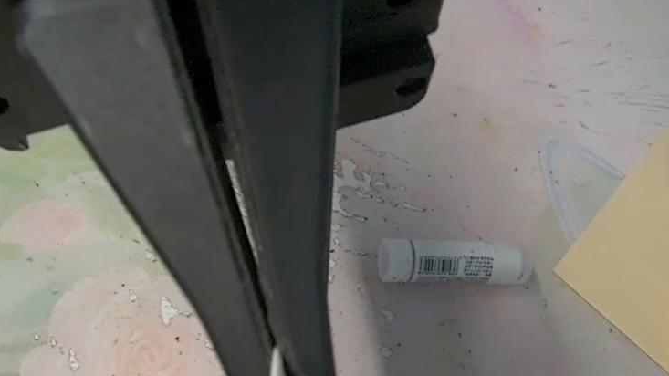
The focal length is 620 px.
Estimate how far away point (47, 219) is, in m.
0.362
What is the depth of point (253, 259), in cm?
9.6
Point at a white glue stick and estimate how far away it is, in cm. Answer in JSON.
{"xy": [412, 262], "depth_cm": 38.0}
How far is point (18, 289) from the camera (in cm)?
33.8
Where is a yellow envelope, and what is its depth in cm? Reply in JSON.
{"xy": [662, 258], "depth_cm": 45.8}
